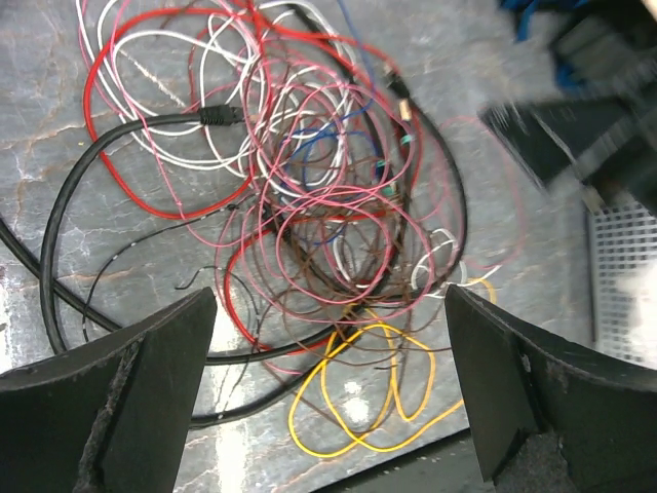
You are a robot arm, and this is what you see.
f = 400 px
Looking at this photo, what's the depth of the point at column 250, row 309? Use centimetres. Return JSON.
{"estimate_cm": 29.8}
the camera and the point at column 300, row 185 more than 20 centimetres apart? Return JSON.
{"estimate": true}
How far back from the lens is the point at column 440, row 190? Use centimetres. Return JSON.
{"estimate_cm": 41.3}
